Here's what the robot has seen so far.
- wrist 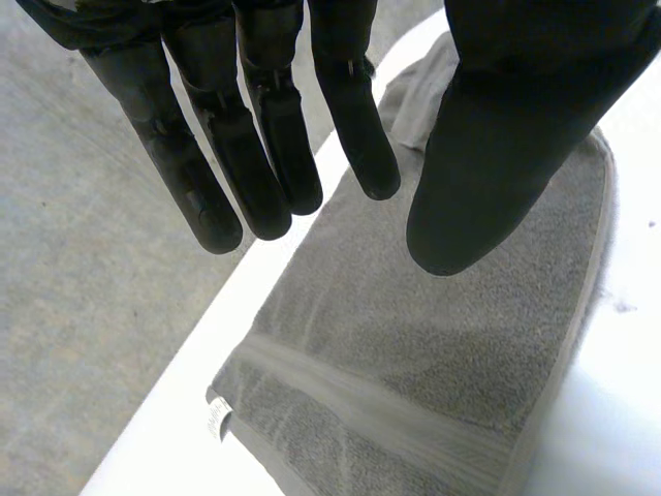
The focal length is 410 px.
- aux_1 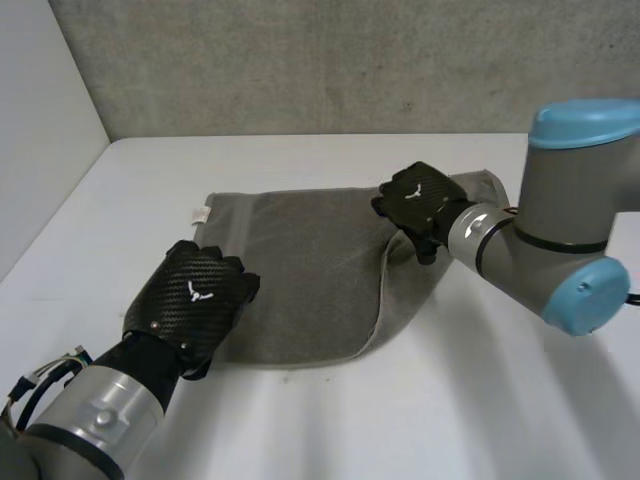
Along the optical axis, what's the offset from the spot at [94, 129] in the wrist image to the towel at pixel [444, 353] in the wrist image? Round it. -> -39 centimetres.
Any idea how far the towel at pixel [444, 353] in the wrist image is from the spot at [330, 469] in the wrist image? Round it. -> 12 centimetres.
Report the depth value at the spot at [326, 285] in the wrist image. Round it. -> 45 centimetres.
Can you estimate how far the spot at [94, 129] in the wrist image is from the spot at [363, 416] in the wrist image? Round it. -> 65 centimetres.
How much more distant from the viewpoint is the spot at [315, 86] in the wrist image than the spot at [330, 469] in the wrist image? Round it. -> 59 centimetres.
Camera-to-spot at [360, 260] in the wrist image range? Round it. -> 43 centimetres.
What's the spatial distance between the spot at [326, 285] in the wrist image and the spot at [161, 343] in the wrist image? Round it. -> 43 centimetres.
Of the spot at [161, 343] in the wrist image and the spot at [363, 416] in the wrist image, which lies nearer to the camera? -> The spot at [363, 416] in the wrist image.
